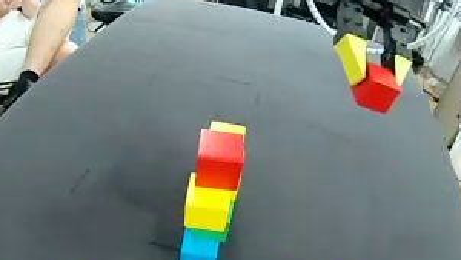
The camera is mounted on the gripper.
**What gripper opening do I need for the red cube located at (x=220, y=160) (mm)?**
About 30 mm, judging by the image.

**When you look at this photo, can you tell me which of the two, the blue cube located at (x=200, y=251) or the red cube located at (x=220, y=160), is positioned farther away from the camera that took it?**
The more distant is the blue cube.

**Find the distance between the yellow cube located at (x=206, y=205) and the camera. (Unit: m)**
The yellow cube located at (x=206, y=205) sits about 0.220 m away.

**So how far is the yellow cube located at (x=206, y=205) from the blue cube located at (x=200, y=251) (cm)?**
Around 5.9 cm, point to point.

